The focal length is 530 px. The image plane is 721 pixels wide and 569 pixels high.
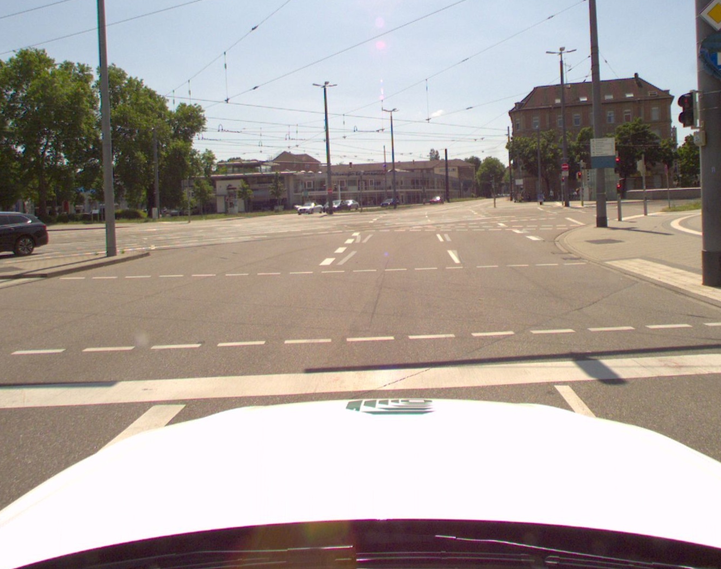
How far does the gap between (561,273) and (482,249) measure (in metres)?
5.15

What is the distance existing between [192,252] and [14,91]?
5578 cm

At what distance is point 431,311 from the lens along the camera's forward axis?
24.0 feet

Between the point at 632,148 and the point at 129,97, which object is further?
the point at 632,148

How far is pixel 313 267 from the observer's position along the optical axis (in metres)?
12.6

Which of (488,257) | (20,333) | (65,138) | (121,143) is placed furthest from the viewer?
(121,143)

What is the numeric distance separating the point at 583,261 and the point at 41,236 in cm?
1739

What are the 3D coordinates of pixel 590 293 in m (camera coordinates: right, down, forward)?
(3.67, 0.13, 8.37)

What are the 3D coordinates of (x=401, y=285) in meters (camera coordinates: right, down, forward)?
(0.76, -0.01, 9.57)

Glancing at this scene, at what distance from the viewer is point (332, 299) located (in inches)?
333

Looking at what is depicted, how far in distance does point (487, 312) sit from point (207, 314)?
12.5 feet

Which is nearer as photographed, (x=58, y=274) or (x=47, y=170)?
(x=58, y=274)

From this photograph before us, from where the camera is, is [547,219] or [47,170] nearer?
[547,219]

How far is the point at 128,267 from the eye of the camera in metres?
13.5

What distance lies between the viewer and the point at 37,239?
717 inches

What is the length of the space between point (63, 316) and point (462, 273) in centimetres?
707

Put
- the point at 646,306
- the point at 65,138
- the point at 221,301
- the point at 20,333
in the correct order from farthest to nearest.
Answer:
the point at 65,138, the point at 221,301, the point at 646,306, the point at 20,333

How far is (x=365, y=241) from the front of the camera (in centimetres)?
1913

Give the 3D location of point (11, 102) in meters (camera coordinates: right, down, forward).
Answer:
(-39.29, -20.29, 58.71)

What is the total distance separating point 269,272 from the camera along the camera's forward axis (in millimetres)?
12120

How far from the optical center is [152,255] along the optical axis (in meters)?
16.1

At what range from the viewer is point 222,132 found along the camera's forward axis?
27.4m

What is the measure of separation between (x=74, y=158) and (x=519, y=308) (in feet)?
212
